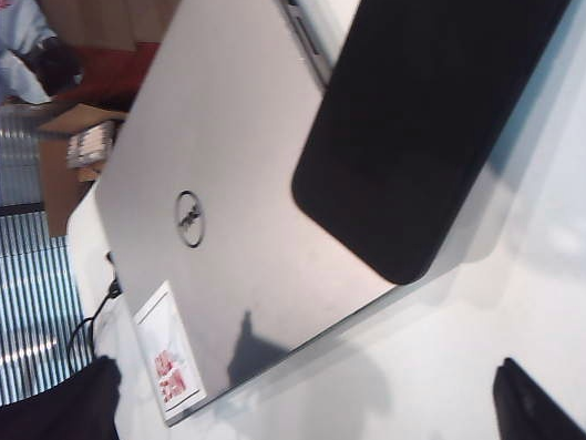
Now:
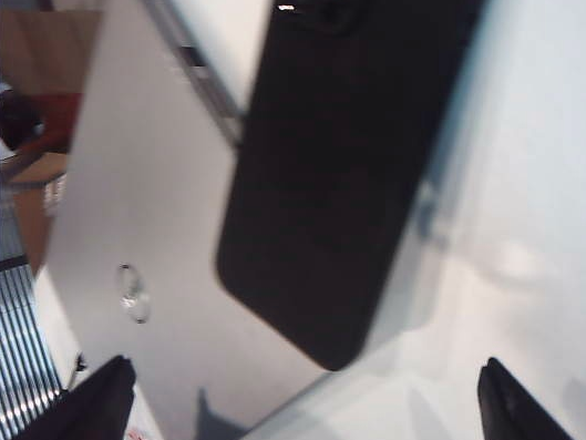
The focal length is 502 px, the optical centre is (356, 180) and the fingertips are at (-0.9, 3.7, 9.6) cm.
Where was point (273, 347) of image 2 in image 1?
[333, 269]
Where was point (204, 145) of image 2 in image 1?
[292, 82]
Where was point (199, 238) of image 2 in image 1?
[272, 166]
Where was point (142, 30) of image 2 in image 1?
out of view
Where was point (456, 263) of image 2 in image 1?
[521, 208]
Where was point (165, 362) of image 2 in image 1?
[211, 286]
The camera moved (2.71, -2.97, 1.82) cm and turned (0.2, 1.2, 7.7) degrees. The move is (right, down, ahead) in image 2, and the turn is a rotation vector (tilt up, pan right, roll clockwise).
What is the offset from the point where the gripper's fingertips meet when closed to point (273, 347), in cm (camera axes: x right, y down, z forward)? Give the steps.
Same point in image 1: (333, 269)
Lens distortion: small
Without the rotation = (333, 269) rotated by (-0.2, -1.2, -7.7) degrees = (335, 274)
Disparity in y = 274 − 347 = -73 px
Pixels from centre = 274 − 180 = 94 px
Depth = (focal length × move down − pixels from centre × move ahead) ÷ disparity = (502 × (-2.97) − 94 × 1.82) ÷ (-73) = (-1490.94 − 171.08) ÷ (-73) = -1662.02 ÷ (-73) = 22.8 cm
Right of the camera = (x − centre x) × depth ÷ focal length = (273 − 356) × 22.8 ÷ 502 = -3.8 cm
Down from the camera = (y − centre y) × depth ÷ focal length = (347 − 180) × 22.8 ÷ 502 = 7.6 cm
From the fingertips = (right, down, depth) − fingertips = (-3.8, 7.6, 22.8) − (-0.9, 3.7, 9.6) = (-2.9, 3.9, 13.2) cm
Between the fingers? no
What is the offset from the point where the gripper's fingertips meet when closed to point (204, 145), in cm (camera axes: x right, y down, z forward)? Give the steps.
Same point in image 1: (292, 82)
Lens distortion: small
Without the rotation = (292, 82) rotated by (-0.2, -1.2, -7.7) degrees = (269, 94)
Disparity in x = 269 − 204 = 65 px
Pixels from centre = 269 − 356 = -87 px
Depth = (focal length × move right − pixels from centre × move ahead) ÷ disparity = (502 × 2.71 − (-87) × 1.82) ÷ 65 = (1360.42 − (-158.34)) ÷ 65 = 1518.76 ÷ 65 = 23.4 cm
Right of the camera = (x − centre x) × depth ÷ focal length = (204 − 356) × 23.4 ÷ 502 = -7.1 cm
Down from the camera = (y − centre y) × depth ÷ focal length = (145 − 180) × 23.4 ÷ 502 = -1.6 cm
From the fingertips = (right, down, depth) − fingertips = (-7.1, -1.6, 23.4) − (-0.9, 3.7, 9.6) = (-6.2, -5.3, 13.8) cm
Between the fingers? no
